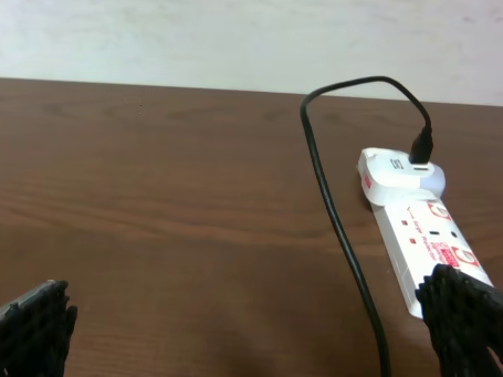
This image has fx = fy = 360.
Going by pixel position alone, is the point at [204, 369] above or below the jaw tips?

In the frame, the point at [204, 369] is below the jaw tips.

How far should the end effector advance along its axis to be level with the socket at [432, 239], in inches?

Looks like 7.2 inches.

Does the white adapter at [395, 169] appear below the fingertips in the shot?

No.

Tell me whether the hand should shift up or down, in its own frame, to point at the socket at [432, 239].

To aim directly at the socket at [432, 239], the end effector must shift, in its own frame, down.

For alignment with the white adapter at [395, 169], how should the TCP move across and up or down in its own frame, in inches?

It's 5.8 inches to the right and 2.4 inches down.

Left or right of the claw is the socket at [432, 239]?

Confirmed: right.

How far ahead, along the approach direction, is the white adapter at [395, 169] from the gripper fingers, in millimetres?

Estimated 231 millimetres.

